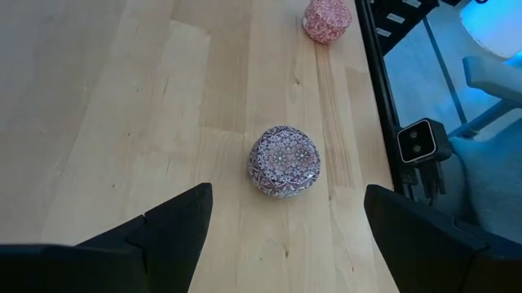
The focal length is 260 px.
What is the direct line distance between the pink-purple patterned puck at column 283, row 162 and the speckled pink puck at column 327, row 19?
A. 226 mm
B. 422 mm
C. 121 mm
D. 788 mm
A
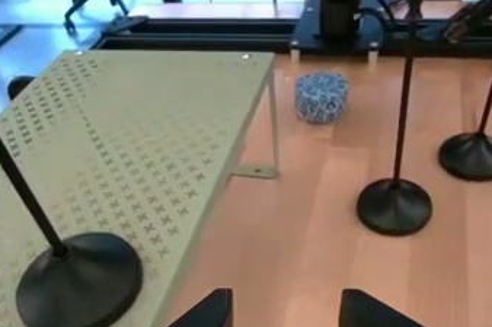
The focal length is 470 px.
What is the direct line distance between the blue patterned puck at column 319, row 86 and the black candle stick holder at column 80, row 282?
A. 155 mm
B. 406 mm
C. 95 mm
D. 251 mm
B
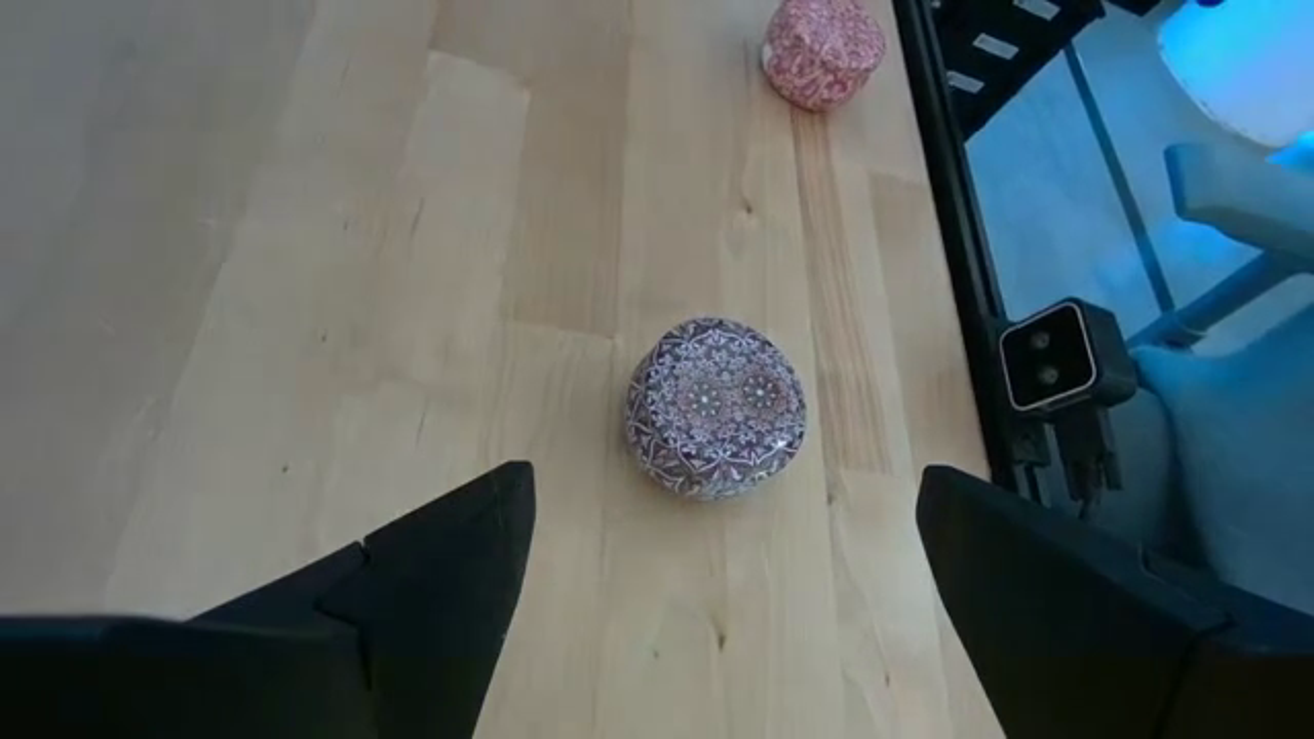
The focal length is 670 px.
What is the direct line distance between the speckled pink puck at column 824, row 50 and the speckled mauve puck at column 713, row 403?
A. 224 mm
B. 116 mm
A
